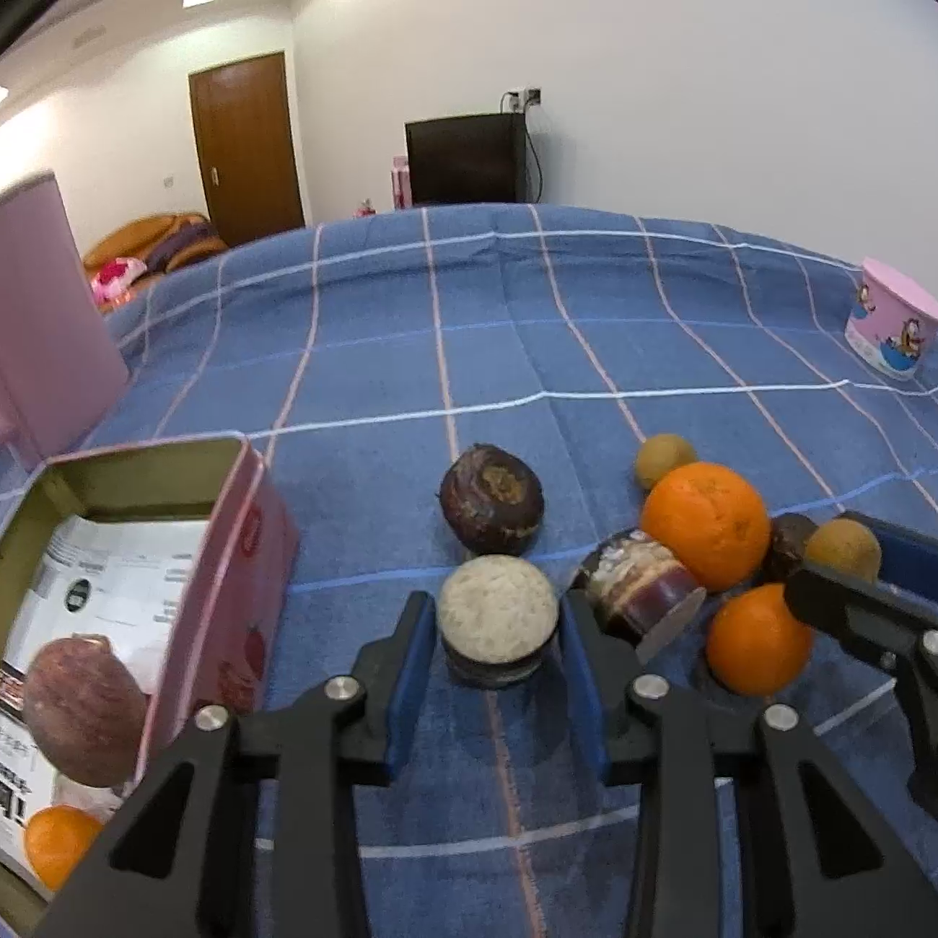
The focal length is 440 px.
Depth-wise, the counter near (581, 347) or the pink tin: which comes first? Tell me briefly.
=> Should be the pink tin.
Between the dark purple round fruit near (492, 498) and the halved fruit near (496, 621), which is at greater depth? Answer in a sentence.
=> It would be the dark purple round fruit.
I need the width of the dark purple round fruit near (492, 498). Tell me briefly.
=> 3.9 cm wide.
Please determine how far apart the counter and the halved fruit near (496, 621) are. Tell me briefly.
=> roughly 20.1 cm
